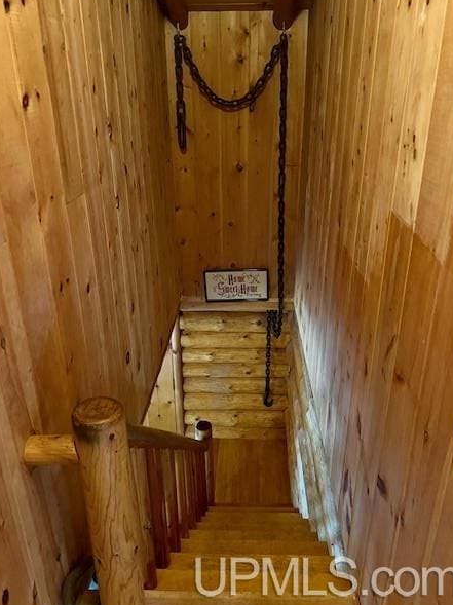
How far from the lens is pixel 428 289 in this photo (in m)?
1.02

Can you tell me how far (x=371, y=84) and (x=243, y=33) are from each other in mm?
1869

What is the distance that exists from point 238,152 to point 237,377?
1.99 metres

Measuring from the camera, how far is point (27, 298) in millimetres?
1140

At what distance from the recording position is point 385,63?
4.35ft

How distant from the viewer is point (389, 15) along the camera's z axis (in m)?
1.29

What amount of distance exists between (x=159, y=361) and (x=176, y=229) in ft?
3.61

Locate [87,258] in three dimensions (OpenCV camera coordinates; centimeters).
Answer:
(-47, -15, 160)

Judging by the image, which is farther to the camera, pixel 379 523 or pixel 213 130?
pixel 213 130

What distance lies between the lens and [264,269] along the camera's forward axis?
375cm

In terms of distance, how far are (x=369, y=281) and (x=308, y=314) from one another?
1.49 metres

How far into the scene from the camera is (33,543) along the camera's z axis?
1097mm

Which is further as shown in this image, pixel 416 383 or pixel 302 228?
pixel 302 228

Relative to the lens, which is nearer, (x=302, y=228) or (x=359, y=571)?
(x=359, y=571)

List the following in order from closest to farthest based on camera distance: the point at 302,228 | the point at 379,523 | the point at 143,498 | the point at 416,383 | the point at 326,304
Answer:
the point at 416,383 < the point at 379,523 < the point at 143,498 < the point at 326,304 < the point at 302,228

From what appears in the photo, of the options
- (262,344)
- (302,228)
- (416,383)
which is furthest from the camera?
(262,344)

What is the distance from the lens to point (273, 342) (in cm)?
410

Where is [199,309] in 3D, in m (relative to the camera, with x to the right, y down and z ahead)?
(-0.22, 0.06, 3.87)

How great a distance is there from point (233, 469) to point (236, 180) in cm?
254

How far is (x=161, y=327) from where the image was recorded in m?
3.06

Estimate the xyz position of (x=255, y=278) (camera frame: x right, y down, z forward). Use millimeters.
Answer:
(232, -191, 3781)

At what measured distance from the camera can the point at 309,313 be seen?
2.92 meters

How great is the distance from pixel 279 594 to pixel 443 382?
3.37 ft
